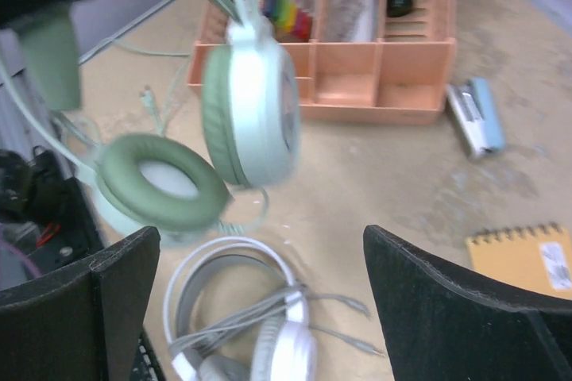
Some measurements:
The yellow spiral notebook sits 15 inches from the gripper's fingertips.
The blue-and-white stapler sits 16 inches from the gripper's fingertips.
